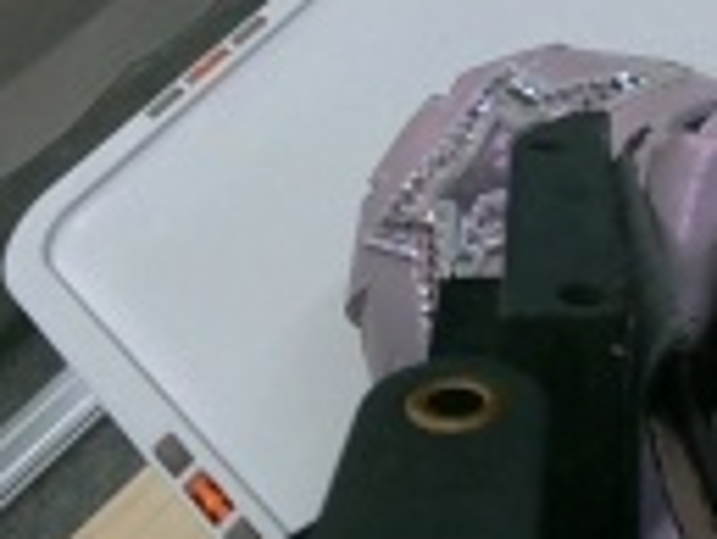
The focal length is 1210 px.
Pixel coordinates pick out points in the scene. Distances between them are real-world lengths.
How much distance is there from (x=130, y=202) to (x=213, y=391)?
62 millimetres

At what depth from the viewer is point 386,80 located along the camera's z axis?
27.0cm

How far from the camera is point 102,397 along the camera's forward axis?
24.9cm

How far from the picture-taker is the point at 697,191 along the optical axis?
93 mm

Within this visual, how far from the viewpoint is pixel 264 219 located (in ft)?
0.86

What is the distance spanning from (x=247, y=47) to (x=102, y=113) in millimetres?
1564

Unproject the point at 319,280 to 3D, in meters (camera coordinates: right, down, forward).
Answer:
(-0.007, 0.002, 0.244)

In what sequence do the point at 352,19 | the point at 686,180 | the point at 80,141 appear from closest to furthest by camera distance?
1. the point at 686,180
2. the point at 352,19
3. the point at 80,141

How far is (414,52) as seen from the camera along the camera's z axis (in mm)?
271

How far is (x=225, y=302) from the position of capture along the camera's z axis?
25.2 cm

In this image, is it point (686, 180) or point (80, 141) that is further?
point (80, 141)

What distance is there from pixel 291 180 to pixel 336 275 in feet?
0.10

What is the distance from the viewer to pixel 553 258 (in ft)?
0.28

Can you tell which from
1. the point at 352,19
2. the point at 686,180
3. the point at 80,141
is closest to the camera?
the point at 686,180

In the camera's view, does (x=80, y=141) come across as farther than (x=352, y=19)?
Yes

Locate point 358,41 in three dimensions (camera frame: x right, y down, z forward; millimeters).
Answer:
(0, -53, 282)

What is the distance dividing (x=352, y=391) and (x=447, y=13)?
0.316 ft

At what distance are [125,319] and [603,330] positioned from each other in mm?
194

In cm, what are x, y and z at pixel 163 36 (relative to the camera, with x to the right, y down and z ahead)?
(-28.7, -35.5, 186.9)

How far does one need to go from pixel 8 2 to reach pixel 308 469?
6.618 ft

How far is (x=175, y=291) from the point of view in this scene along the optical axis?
0.854ft

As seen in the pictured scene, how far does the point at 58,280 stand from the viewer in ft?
0.90
